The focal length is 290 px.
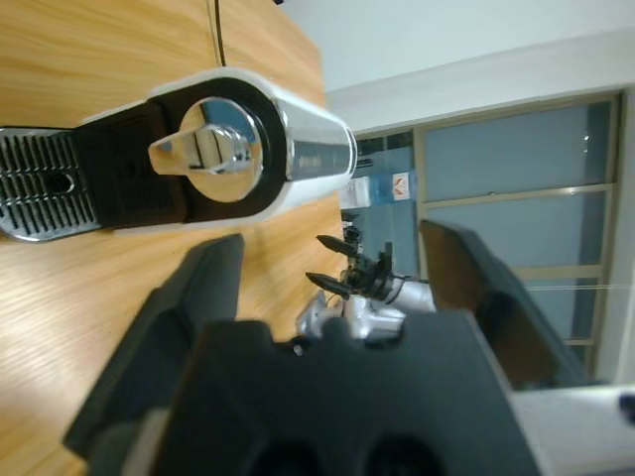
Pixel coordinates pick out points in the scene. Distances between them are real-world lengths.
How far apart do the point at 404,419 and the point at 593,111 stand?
276.9 cm

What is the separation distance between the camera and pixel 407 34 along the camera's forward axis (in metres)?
1.90

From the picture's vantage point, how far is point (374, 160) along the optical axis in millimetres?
2293

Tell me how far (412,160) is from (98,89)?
87.16 inches

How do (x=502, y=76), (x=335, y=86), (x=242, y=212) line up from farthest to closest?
(x=335, y=86) > (x=502, y=76) > (x=242, y=212)

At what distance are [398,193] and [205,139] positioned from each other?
2198 mm

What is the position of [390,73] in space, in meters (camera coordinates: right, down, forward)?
(0.445, -1.234, 1.980)

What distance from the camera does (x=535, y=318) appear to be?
0.230 ft

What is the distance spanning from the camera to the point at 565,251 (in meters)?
2.14

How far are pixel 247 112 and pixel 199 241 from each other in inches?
10.15

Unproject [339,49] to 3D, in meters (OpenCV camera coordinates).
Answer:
(0.108, -1.449, 2.046)

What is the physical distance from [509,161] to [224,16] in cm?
224.1

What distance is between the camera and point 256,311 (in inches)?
20.95

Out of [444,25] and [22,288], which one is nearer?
[22,288]

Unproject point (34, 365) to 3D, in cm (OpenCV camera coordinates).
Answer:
(-22.7, 8.5, 22.4)

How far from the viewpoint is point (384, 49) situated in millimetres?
1957

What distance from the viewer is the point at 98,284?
27.6 centimetres

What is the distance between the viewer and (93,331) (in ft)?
0.88

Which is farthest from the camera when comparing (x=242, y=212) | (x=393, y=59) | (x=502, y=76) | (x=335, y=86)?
(x=335, y=86)

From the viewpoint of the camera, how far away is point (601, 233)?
81.33 inches

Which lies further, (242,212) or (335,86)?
(335,86)

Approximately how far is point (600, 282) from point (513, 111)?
1398mm
